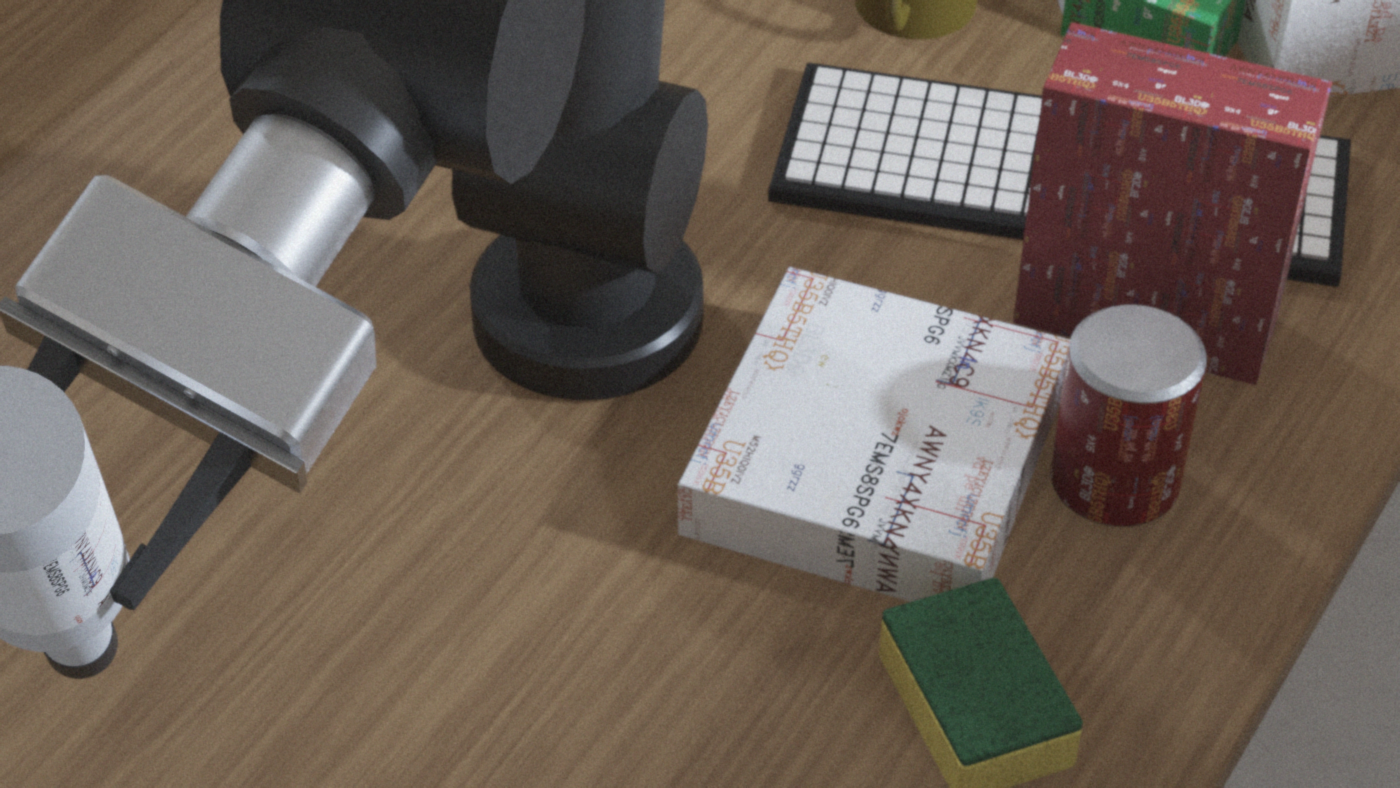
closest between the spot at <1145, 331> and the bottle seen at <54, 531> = the bottle seen at <54, 531>
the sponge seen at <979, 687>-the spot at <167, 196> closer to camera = the sponge seen at <979, 687>
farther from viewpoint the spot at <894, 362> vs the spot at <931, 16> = the spot at <931, 16>
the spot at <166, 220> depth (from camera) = 3.3 feet
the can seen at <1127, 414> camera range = 4.6 feet
